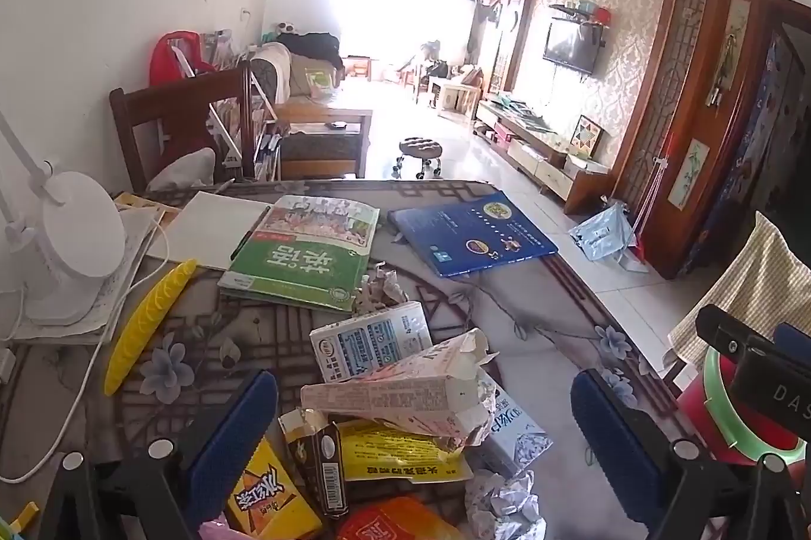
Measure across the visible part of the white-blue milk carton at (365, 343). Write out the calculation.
Real size ~ 11.0 cm
Opposite edges: (315, 358), (426, 326)
Size in pixels = sqrt((426 - 315)**2 + (358 - 326)**2) = 116 px
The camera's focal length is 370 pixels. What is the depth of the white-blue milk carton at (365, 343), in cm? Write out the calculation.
Distance from the camera = focal length * real size / size in pixels = 370 * 11.0 / 116 = 35.1 cm
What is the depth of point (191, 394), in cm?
30.0
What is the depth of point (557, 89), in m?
3.02
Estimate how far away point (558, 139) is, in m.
2.92
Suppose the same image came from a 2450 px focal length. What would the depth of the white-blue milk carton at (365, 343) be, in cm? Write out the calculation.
Distance from the camera = focal length * real size / size in pixels = 2450 * 11.0 / 116 = 232.3 cm
